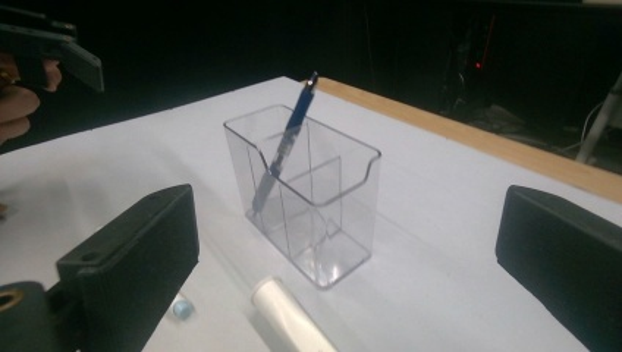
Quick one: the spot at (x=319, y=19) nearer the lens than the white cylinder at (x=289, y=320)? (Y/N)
N
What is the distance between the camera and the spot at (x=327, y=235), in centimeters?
The camera is 21.7 cm from the spot at (x=327, y=235).
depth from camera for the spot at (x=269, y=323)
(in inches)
The camera is 8.4 in from the spot at (x=269, y=323).
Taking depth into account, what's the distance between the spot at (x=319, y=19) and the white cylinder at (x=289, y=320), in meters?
Roughly 1.267 m in a straight line.
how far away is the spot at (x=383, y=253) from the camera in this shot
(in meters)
0.277 m from the camera.
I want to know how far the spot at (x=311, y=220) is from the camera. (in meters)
0.208 m from the camera.
